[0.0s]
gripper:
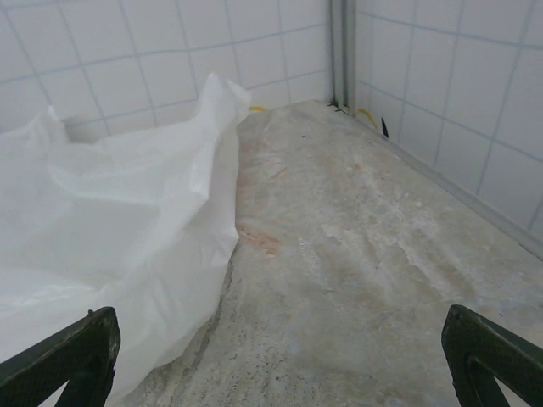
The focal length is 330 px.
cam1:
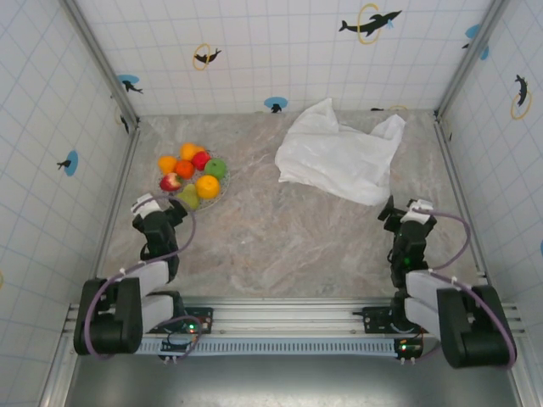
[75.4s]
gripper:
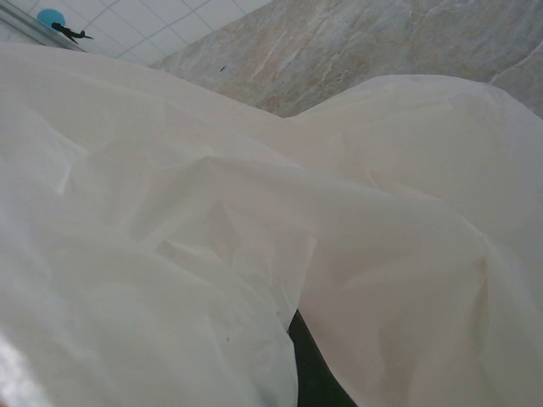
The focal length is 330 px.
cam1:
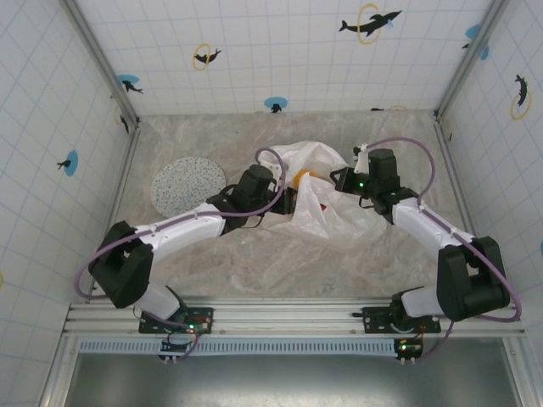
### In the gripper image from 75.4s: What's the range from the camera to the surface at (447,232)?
0.177 meters

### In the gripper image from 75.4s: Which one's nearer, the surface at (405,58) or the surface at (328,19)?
The surface at (405,58)

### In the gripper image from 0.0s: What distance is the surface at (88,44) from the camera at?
0.445 meters

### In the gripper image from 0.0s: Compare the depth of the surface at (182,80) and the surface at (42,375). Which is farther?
The surface at (182,80)

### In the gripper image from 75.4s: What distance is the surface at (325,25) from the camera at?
0.372 meters

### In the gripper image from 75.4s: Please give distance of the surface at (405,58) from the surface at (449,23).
0.042 meters

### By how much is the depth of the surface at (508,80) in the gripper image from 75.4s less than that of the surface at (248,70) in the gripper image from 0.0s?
0.300 meters

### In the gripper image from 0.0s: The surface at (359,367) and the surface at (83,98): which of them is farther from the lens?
The surface at (83,98)

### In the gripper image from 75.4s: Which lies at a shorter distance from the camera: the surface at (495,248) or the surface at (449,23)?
The surface at (495,248)

